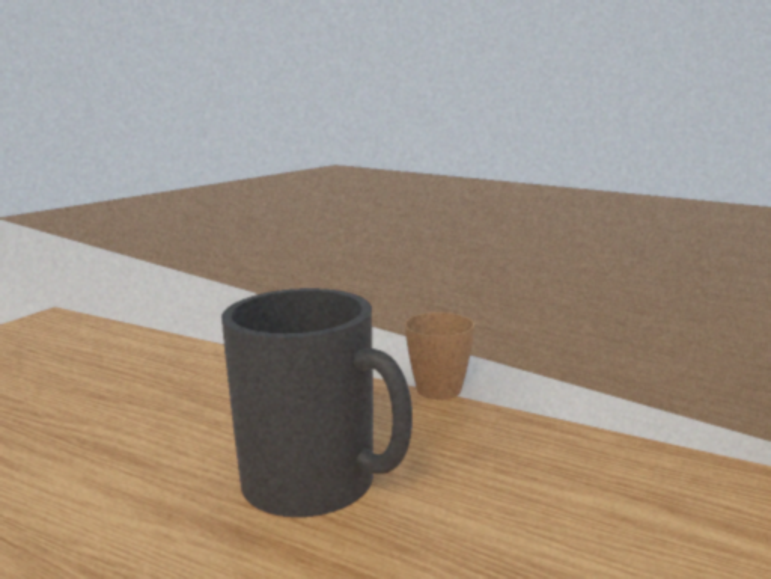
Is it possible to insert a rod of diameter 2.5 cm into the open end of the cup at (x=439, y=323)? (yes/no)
Yes
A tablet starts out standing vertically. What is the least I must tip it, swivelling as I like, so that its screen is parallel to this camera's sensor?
17°
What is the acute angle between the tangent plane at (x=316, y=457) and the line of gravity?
1°
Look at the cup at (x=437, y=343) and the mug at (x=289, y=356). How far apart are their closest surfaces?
7.2 cm
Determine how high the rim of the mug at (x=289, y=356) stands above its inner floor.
9.3 cm
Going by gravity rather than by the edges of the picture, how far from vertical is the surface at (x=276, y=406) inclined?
1°
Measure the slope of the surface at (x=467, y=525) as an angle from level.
0°
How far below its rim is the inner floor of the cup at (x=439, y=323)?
4.6 cm
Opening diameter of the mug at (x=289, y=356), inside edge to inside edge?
6.5 cm
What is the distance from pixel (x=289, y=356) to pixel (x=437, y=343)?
14.9 cm
